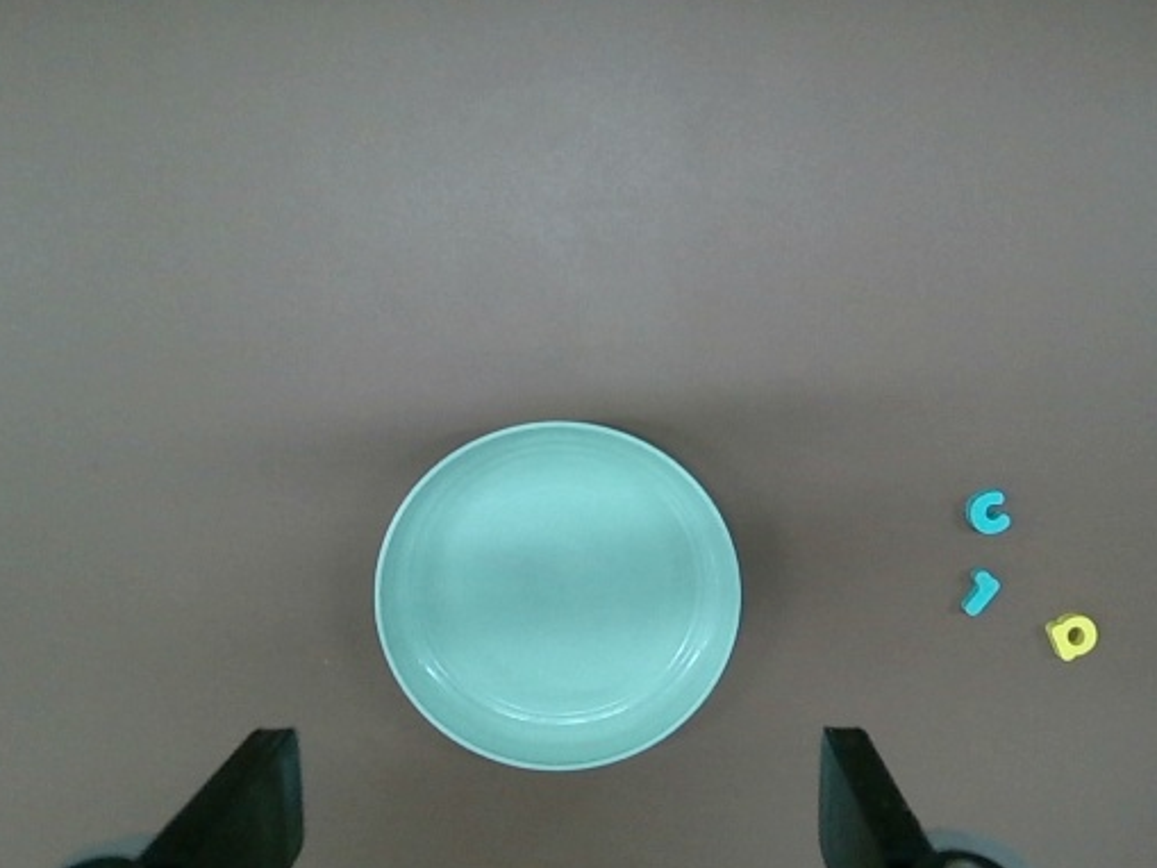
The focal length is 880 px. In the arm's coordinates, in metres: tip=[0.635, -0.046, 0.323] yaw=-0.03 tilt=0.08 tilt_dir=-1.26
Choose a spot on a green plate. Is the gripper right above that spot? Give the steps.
Green plate: pixel (558, 596)
Where the gripper would land: (582, 435)
Error right in the image ≈ -0.016 m
Error up in the image ≈ -0.096 m
Image right, in the arm's axes = (cos(yaw), sin(yaw)) = (cos(-0.03), sin(-0.03)) = (1.000, -0.030)
Image up, in the arm's axes = (-sin(yaw), cos(yaw)) = (0.030, 1.000)
Move = error right × image right + error up × image up = -0.016 × (1.000, -0.030) + (-0.096) × (0.030, 1.000) = (-0.019, -0.096) m
Target = tip + move = (0.635, -0.046) + (-0.019, -0.096) = (0.616, -0.142) m
Length of the move = √((-0.019)² + (-0.096)²) = 0.098 m
Lined up (within 0.02 m)? 0.098 ≥ 0.02, so no
